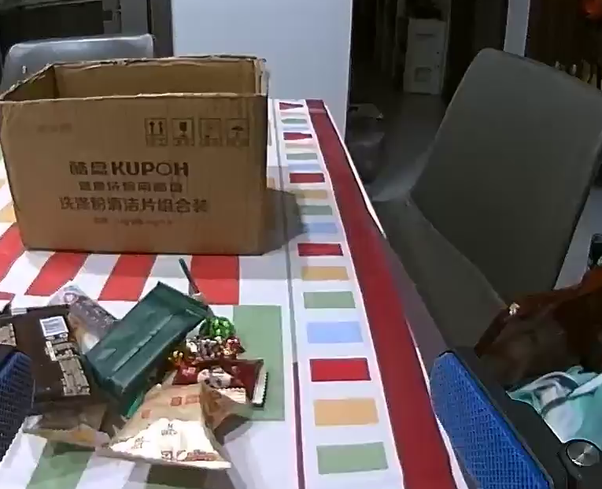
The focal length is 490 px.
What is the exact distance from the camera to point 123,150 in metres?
0.367

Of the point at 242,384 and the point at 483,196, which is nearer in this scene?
the point at 242,384

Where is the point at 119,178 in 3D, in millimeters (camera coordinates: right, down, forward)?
(-150, -54, 381)

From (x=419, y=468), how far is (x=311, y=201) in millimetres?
328

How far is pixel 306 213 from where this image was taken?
511mm

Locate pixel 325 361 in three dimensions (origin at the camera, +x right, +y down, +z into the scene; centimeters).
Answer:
(1.8, 8.3, 33.8)

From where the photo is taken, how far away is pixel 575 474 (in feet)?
0.217

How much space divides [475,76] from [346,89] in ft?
2.699

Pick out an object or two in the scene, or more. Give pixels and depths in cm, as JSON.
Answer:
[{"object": "open cardboard box", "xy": [139, 154], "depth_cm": 37.0}, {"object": "green packet", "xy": [147, 343], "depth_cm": 29.6}, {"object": "beige packet", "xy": [167, 438], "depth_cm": 22.9}]

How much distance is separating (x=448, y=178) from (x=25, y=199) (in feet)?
2.496

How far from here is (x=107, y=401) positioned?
278 millimetres

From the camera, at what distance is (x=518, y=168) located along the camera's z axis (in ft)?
2.436

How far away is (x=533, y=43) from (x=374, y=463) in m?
2.607

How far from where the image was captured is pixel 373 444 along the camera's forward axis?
28.0 centimetres

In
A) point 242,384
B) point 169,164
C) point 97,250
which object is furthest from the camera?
point 97,250

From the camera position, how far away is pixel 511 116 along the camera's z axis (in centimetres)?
75.8

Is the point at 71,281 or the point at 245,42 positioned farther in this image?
the point at 245,42

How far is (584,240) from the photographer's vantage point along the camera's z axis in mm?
1884
